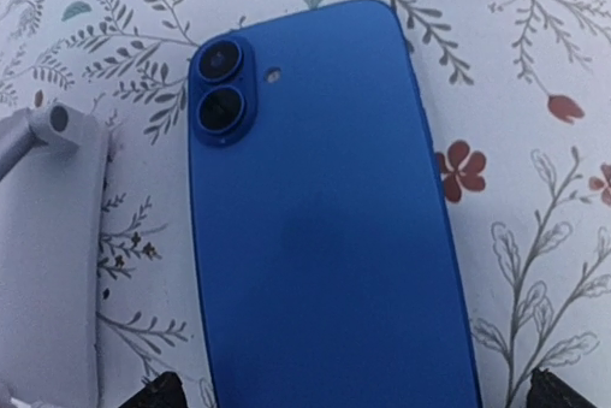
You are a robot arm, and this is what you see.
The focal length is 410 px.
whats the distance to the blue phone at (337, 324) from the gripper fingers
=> ~2.1cm
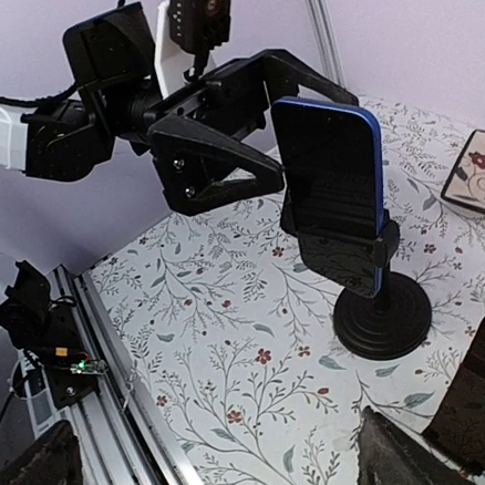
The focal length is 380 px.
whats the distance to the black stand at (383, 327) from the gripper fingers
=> ~32.4cm
